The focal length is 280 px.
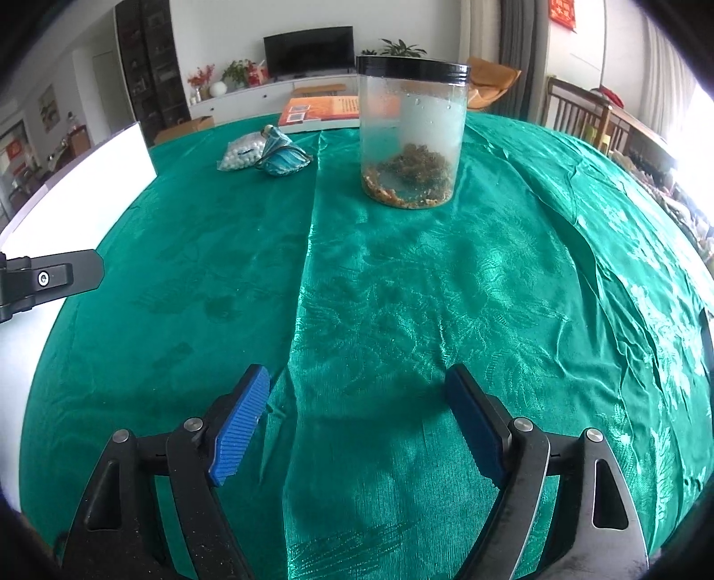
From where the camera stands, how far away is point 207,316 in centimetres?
14.8

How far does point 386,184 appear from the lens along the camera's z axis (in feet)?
0.657

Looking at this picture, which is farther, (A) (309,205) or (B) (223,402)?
(A) (309,205)

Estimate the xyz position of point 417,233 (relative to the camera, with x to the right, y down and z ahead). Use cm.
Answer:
(4.5, -4.3, 18.6)

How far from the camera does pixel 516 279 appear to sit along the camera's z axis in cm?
15.5

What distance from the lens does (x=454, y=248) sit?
17.5cm

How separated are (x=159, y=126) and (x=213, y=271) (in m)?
3.442

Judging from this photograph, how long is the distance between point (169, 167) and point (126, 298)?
11.55 inches

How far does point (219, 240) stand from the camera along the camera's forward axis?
0.637 feet

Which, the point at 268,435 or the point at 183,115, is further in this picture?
the point at 183,115

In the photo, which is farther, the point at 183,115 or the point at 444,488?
the point at 183,115

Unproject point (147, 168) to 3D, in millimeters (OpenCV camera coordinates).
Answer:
(-308, -189, 293)

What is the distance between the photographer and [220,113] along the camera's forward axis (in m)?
2.136

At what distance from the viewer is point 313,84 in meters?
2.026

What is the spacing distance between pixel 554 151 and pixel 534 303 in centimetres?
40.7

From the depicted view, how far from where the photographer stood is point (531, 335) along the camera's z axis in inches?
5.06

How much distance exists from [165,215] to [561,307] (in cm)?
35.4

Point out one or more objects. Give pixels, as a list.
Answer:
- lidded clear jar (412, 133)
